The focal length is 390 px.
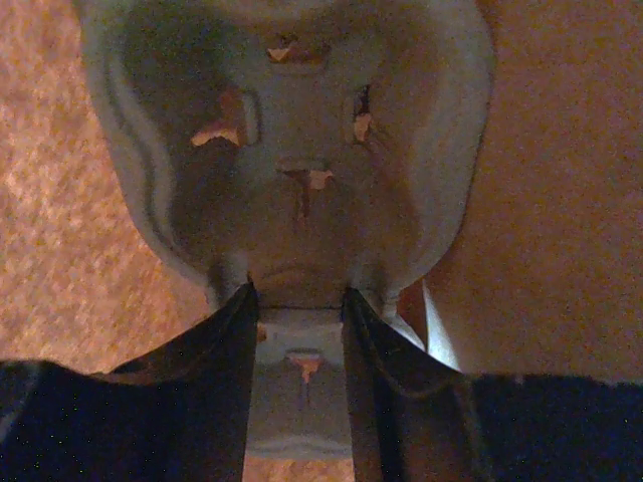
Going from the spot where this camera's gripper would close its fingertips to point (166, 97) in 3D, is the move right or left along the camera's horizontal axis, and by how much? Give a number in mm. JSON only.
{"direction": "left", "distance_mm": 37}

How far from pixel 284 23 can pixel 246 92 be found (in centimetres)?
3.1

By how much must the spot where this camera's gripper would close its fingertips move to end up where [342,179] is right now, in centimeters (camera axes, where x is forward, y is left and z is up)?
(0.1, -1.4, 4.2)

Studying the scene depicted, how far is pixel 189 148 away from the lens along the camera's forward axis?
12.0 centimetres

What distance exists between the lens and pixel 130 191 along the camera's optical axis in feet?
0.376

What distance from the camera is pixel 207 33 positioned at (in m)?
0.108

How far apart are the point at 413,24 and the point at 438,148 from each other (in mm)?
33

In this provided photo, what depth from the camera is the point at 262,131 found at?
0.142m

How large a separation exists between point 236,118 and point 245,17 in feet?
0.123

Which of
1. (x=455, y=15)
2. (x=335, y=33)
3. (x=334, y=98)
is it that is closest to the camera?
(x=455, y=15)

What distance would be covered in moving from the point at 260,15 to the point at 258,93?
0.032 metres

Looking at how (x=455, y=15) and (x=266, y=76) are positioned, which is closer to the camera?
(x=455, y=15)

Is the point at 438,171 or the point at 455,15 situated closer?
the point at 455,15

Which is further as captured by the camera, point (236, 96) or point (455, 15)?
point (236, 96)

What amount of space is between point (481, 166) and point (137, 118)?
3.74 inches

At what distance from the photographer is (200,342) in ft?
0.278

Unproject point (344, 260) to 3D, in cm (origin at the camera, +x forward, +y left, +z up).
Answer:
(13.8, -0.8, -0.6)

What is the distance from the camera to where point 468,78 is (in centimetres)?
10.1

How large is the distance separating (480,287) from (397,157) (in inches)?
1.90

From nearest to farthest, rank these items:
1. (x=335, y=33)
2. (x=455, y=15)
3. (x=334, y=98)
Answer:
(x=455, y=15)
(x=335, y=33)
(x=334, y=98)

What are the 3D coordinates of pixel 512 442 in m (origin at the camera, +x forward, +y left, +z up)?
(0.031, -0.016, -0.016)

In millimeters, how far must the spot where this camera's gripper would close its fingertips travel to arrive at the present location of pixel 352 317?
40

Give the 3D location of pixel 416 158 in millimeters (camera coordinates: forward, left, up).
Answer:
(119, -29, 26)

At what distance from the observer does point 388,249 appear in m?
0.139

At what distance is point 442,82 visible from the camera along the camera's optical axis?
0.340 ft

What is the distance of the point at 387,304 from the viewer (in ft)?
0.465
